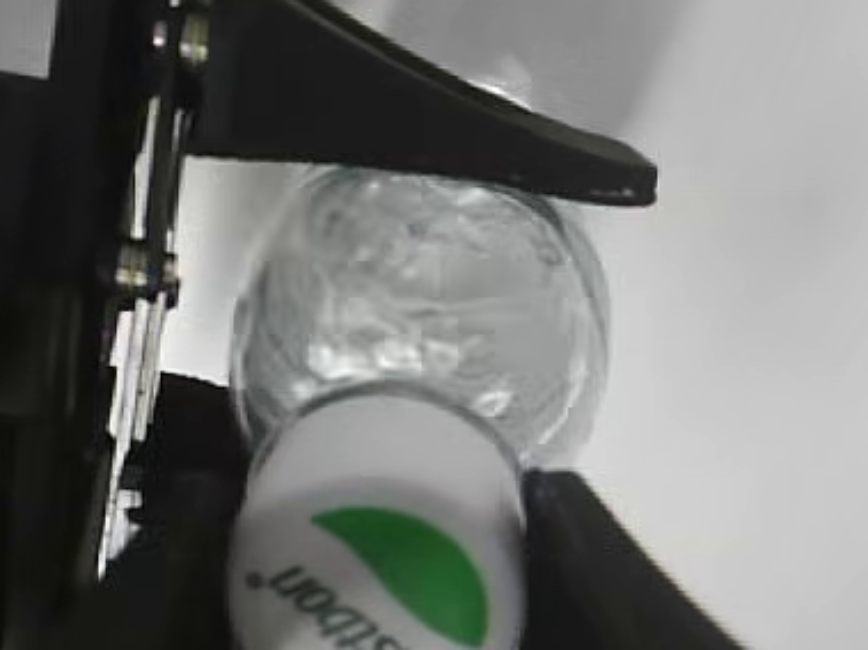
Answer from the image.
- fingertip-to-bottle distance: 46 millimetres
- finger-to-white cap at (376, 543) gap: 16 millimetres
